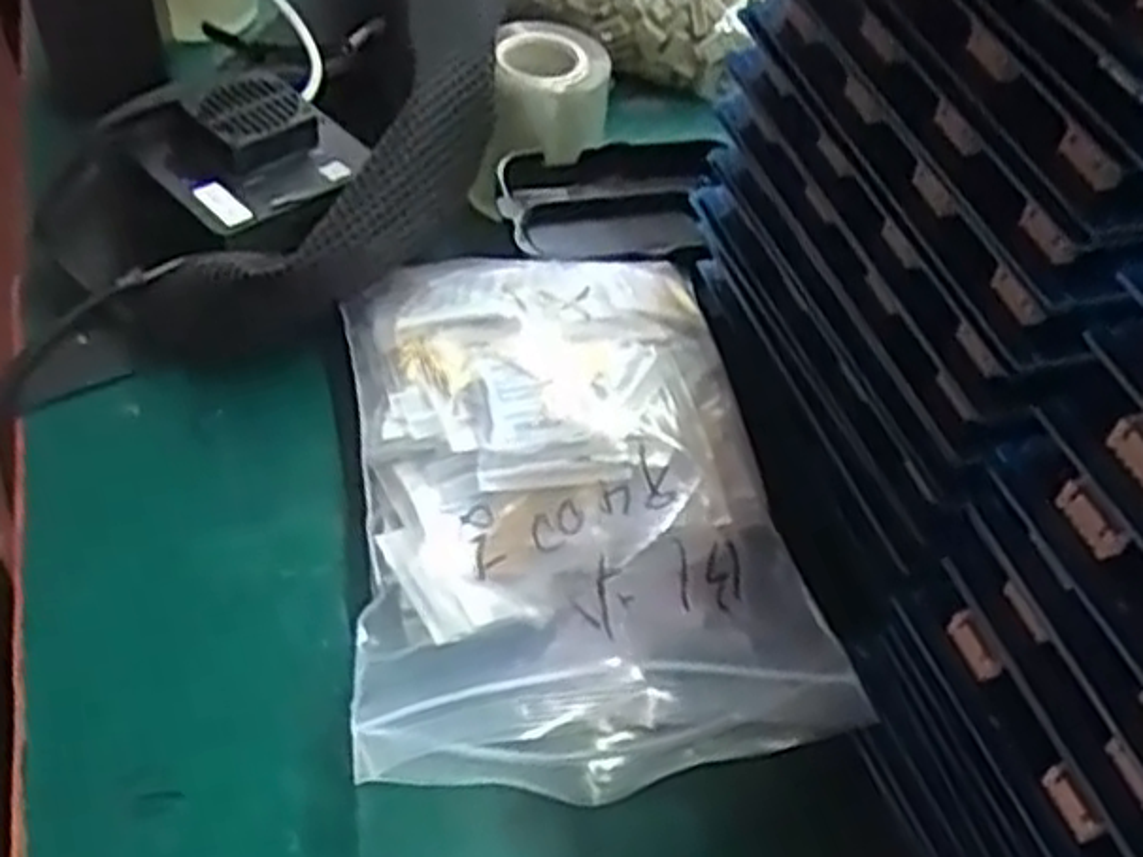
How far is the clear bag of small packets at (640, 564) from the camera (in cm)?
39.6
